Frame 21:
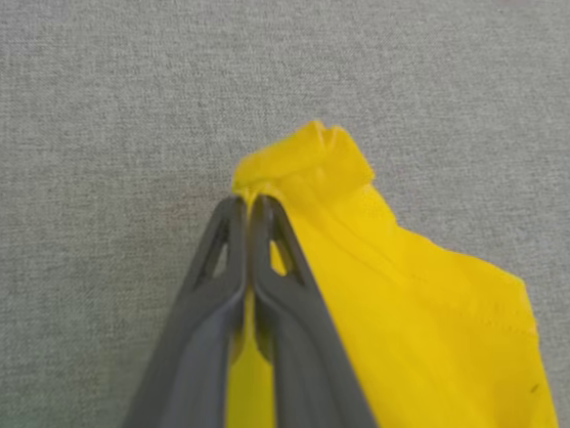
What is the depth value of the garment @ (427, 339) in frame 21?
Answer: about 15.4 cm
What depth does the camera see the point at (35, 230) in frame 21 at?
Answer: about 12.8 cm
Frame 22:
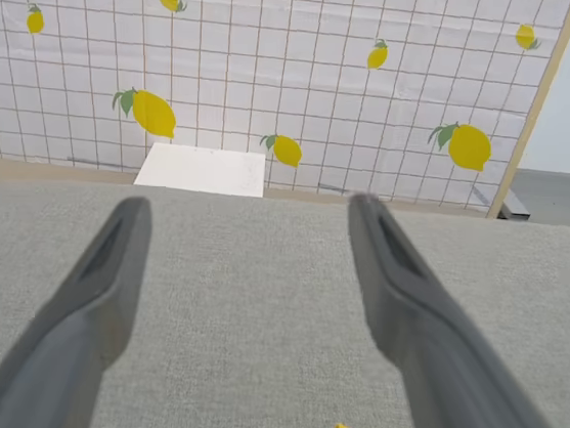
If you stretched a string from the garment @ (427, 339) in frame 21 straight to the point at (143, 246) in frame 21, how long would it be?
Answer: about 8.7 cm
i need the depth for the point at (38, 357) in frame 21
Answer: about 12.1 cm
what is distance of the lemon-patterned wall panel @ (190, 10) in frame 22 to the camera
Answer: about 78.9 cm
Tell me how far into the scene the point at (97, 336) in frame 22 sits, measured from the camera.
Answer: about 7.6 cm
